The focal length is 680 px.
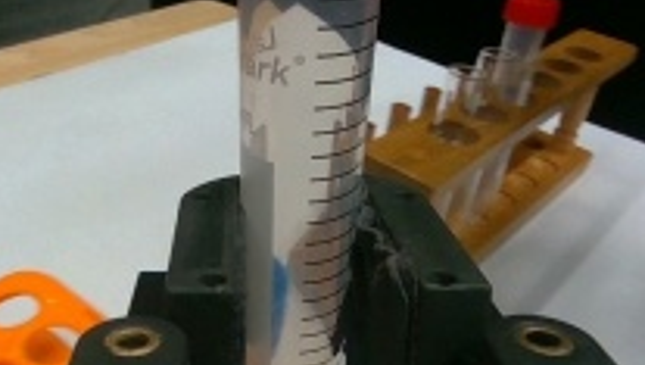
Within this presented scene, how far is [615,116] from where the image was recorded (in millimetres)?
991

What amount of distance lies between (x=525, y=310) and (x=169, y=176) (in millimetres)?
200

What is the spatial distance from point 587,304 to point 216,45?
0.342 metres

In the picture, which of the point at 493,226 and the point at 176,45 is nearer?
the point at 493,226

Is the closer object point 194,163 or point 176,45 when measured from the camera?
point 194,163

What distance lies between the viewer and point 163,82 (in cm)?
48.2

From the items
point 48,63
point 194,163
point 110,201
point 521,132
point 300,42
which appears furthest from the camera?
point 48,63

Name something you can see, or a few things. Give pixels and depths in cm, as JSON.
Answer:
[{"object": "red-capped graduated tube", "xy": [306, 151], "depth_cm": 7.7}]

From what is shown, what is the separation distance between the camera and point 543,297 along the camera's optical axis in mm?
350

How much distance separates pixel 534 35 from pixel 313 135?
0.853 ft

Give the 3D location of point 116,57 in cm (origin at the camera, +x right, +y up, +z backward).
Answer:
(-15.7, 9.5, -50.3)

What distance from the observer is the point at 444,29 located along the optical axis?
44.48 inches

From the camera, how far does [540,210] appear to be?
418mm

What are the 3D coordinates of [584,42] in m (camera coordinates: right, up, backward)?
(0.151, 0.082, -0.422)

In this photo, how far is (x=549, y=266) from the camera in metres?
0.373

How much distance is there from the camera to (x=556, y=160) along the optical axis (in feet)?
1.462

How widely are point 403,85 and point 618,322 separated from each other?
10.08 inches

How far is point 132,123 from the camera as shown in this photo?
1.399 feet
